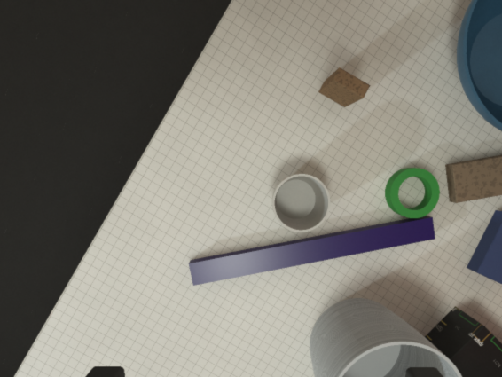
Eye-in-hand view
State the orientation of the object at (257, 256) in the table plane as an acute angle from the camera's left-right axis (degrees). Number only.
11
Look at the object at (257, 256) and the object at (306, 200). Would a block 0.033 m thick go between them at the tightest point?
no
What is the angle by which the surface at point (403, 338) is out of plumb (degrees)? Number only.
1
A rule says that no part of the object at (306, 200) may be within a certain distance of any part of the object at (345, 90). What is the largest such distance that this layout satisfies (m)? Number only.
0.072
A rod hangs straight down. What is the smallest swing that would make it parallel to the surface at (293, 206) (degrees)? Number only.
90
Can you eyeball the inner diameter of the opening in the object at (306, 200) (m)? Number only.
0.047
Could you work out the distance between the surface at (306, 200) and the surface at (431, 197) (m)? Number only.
0.117
